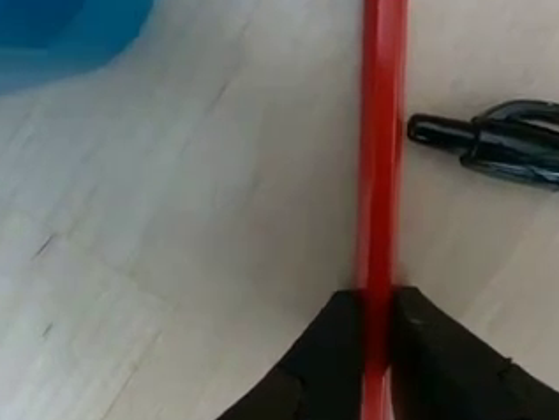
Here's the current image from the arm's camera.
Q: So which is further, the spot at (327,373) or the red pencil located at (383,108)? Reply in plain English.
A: In this photo, of the spot at (327,373) and the red pencil located at (383,108), the more distant one is the red pencil located at (383,108).
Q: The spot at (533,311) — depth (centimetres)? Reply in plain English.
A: The distance from the camera to the spot at (533,311) is 9.9 cm.
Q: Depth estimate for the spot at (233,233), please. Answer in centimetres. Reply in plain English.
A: The estimated depth of the spot at (233,233) from the camera is 9.7 cm.
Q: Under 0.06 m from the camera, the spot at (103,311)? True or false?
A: false
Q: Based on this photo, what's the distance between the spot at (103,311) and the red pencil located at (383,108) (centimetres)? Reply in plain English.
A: The real-world distance between the spot at (103,311) and the red pencil located at (383,108) is approximately 5.8 cm.
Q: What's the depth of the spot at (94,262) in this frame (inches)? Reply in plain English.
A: Looking through the camera, the spot at (94,262) is about 3.9 in away.
